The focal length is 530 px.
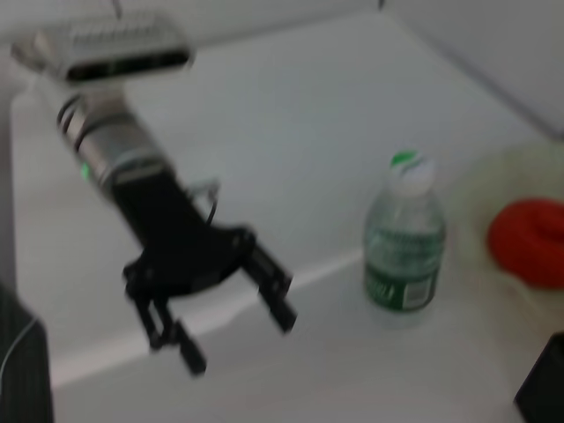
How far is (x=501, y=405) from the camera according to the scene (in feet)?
1.351

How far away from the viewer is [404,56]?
802 mm

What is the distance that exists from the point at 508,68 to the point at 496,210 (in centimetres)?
20.6

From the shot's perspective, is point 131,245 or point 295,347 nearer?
point 295,347

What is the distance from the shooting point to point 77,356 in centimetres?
47.6

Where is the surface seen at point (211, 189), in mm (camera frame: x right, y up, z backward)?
(-87, 26, -602)

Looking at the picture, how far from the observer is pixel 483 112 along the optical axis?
686 millimetres

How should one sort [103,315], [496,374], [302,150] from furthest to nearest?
[302,150] > [103,315] > [496,374]

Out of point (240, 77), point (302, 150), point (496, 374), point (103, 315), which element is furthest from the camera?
point (240, 77)

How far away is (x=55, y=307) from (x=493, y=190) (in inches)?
17.12

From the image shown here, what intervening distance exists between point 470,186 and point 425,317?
14.1cm

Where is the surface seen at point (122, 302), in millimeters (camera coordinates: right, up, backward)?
(-159, -86, -514)

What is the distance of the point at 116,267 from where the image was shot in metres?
0.545

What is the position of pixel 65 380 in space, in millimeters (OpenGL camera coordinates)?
(-190, -143, -461)

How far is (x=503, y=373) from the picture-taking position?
43.0 cm

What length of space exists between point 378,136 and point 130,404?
41.8 cm

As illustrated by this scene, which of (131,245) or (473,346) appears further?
(131,245)

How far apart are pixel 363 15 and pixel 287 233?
1.623 feet

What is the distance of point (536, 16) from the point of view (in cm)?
56.0

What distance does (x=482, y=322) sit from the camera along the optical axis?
465 millimetres

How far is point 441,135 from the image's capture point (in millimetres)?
658

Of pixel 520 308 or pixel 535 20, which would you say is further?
pixel 535 20

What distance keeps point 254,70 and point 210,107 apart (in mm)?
109
